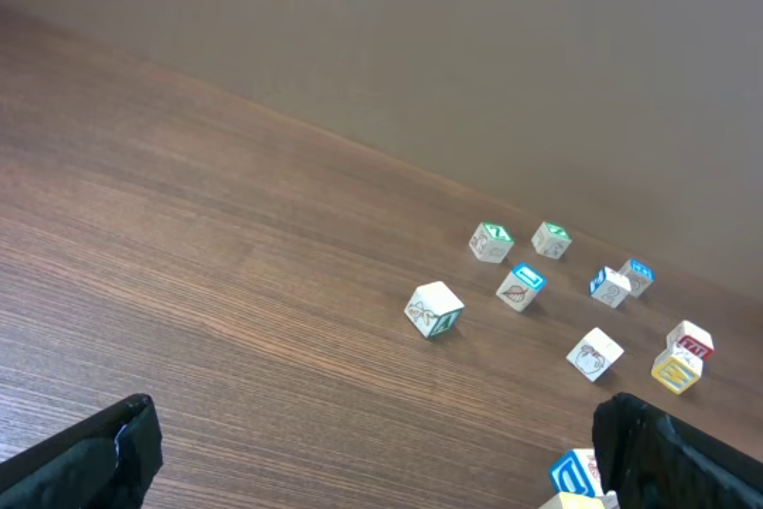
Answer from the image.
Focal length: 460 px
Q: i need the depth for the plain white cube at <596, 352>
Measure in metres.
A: 0.392 m
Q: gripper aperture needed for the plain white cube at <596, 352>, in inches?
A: 1.6 in
